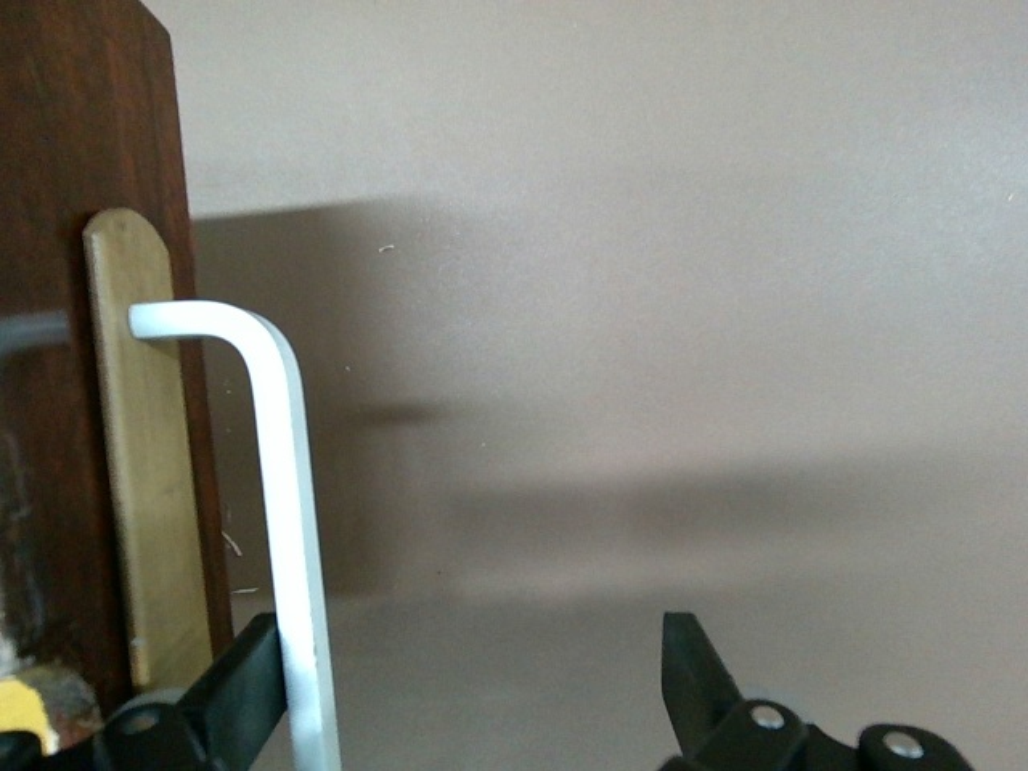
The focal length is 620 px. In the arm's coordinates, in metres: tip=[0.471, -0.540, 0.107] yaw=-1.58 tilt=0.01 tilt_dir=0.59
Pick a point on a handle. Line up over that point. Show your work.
Handle: pixel (297, 532)
Spot straight below the gripper: (498, 510)
Error right in the picture ≈ -0.038 m
Error up in the picture ≈ 0.034 m, after correcting for the viewing angle (in raw pixels, the point is below the landing spot)
Picture right, in the arm's axes = (cos(yaw), sin(yaw)) = (cos(-1.58), sin(-1.58)) = (-0.009, -1.000)
Picture up, in the arm's axes = (-sin(yaw), cos(yaw)) = (1.000, -0.009)
Move = error right * picture right + error up * picture up = -0.038 * (-0.009, -1.000) + 0.034 * (1.000, -0.009) = (0.034, 0.038) m
Target = tip + move = (0.471, -0.540) + (0.034, 0.038) = (0.505, -0.502) m
Distance to move = sqrt(0.034^2 + 0.038^2) = 0.051 m
Lined up before the move (within 0.02 m)? 0.051 >= 0.02, so no
